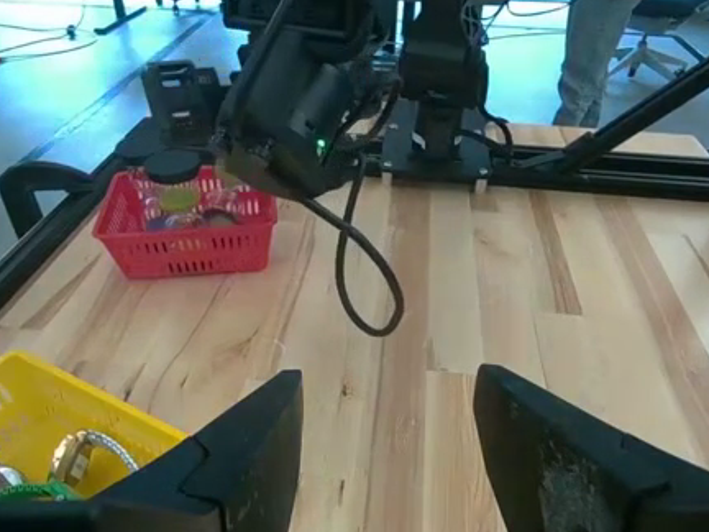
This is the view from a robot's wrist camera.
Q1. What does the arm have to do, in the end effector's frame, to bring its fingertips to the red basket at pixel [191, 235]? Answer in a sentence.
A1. It's 14.2 cm left, 4.9 cm down and 33.9 cm forward in the gripper's frame.

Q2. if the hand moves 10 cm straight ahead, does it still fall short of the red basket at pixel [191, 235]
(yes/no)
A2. yes

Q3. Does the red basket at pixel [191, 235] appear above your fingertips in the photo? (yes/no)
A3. Yes.

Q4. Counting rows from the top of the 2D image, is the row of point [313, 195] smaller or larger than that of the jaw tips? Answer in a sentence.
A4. The row number is smaller for point [313, 195].

